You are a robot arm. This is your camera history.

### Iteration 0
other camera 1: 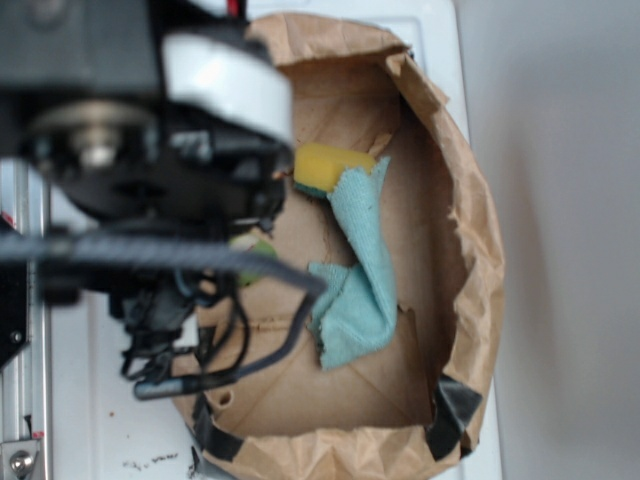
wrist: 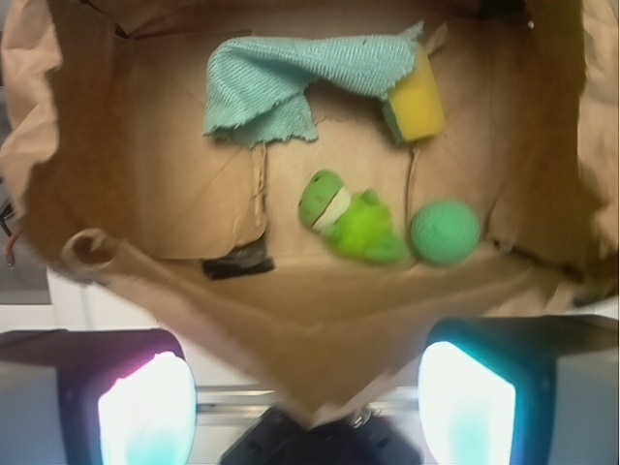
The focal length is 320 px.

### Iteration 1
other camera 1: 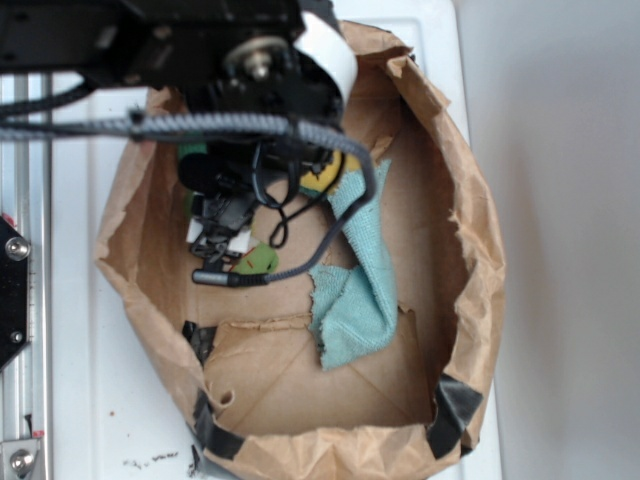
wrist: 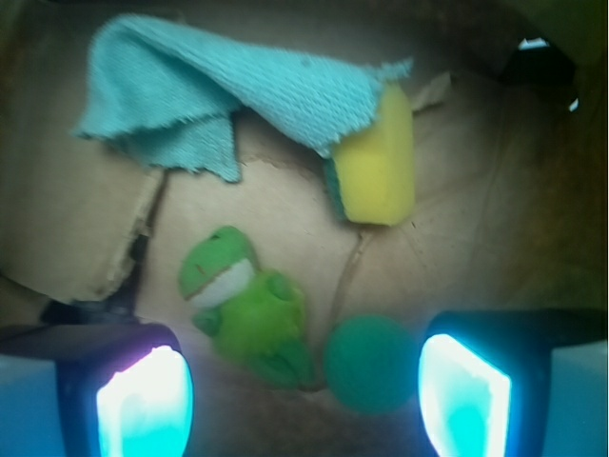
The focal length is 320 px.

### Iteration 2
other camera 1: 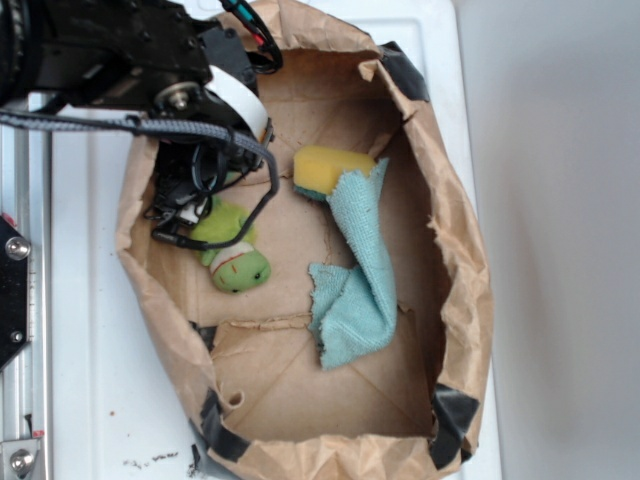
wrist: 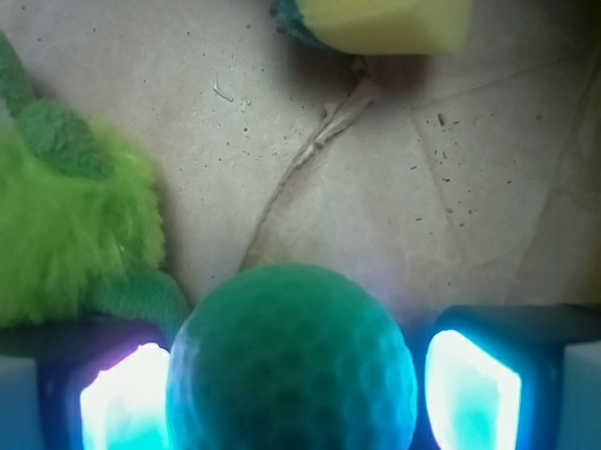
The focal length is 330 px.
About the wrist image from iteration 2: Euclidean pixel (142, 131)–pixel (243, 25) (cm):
3.7
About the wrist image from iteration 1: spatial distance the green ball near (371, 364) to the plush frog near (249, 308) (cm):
5.8
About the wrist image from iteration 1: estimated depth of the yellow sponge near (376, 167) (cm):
12.3
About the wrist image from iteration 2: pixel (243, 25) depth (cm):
8.2
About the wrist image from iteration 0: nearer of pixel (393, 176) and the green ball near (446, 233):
green ball near (446, 233)
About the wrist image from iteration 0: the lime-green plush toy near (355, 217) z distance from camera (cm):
21.1
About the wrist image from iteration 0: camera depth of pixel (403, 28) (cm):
21.3
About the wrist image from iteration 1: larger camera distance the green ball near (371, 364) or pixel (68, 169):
pixel (68, 169)
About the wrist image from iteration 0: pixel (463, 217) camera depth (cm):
20.4
